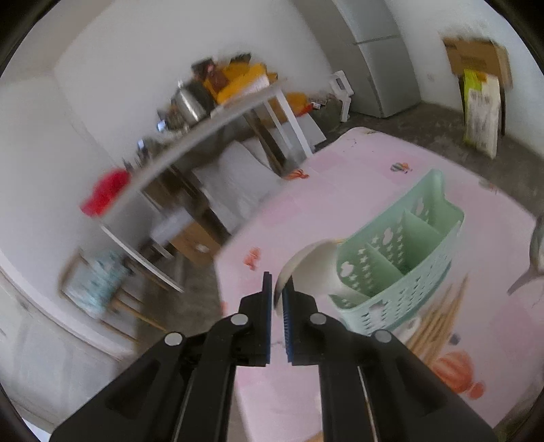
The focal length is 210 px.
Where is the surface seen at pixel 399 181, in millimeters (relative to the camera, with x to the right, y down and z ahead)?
(279, -102, 387)

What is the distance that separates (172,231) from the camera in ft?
3.748

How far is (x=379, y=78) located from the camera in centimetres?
129.1

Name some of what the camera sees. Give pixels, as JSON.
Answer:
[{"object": "mint-green slotted basket", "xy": [408, 286]}, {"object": "white plastic spoon", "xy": [313, 269]}]

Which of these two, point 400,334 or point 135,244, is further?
point 135,244

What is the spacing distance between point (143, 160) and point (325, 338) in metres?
1.410

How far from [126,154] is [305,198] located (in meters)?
2.050

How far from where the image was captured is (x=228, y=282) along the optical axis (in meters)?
0.420

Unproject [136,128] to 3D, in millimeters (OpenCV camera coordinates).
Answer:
(-1368, -1012, 1604)

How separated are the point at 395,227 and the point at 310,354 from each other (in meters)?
0.184

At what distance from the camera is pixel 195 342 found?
0.068 m

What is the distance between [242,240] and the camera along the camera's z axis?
499 mm

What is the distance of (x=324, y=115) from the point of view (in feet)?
5.494

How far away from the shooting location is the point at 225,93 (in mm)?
713

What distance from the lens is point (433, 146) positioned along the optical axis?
115.4 cm

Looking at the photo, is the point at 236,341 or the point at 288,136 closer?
the point at 236,341

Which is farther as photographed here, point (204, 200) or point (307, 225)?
point (204, 200)

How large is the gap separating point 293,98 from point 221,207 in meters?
1.305
